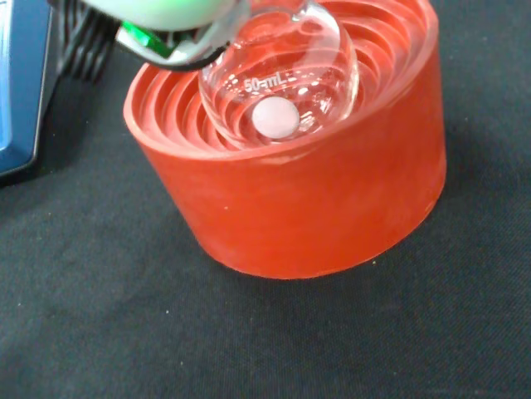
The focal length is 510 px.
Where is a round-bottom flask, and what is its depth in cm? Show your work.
Location: (284, 81)
Edge pixels: (199, 84), (355, 53)
Span in pixels = √((355 − 199)² + (84 − 53)²) = 159 px
Physical span ≈ 4.7 cm
Distance = focal length × physical span ÷ span in pixels = 510 × 4.7 ÷ 159 = 15.1 cm
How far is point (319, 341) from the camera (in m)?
0.14
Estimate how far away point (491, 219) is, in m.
0.15
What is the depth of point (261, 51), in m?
0.14
